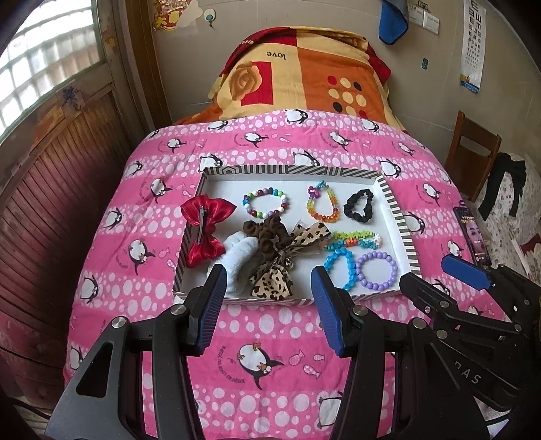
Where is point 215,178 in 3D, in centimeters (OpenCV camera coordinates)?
(-9.6, -7.9, 37.0)

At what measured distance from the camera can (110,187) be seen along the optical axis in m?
0.49

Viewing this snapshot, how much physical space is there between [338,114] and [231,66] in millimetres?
357

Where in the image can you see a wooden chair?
(473, 156)

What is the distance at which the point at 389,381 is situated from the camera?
6.85 inches

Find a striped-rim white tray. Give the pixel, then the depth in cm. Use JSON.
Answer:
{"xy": [395, 216], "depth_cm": 30.1}

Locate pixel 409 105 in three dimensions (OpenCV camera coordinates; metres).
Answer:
(0.593, -0.486, 0.618)

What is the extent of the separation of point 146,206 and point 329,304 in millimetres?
366

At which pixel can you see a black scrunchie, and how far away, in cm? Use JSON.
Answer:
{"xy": [359, 205], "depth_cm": 34.3}

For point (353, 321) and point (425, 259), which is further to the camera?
point (425, 259)

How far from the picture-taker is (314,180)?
1.219 feet

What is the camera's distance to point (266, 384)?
188 mm

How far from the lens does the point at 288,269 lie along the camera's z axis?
0.894 ft

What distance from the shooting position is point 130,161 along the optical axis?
16.44 inches

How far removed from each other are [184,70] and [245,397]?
35.03 inches

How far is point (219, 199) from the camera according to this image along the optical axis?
0.28m

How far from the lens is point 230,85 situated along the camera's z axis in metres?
0.50

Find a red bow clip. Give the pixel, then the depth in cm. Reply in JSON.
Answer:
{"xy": [206, 230], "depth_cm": 26.3}

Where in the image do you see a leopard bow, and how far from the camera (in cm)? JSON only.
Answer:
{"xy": [274, 281], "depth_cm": 23.5}

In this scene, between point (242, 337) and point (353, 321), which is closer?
point (353, 321)

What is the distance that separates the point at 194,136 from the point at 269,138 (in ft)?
0.61

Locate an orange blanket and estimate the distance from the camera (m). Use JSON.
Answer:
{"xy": [304, 74], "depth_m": 0.467}

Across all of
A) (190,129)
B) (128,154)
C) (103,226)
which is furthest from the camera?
(128,154)
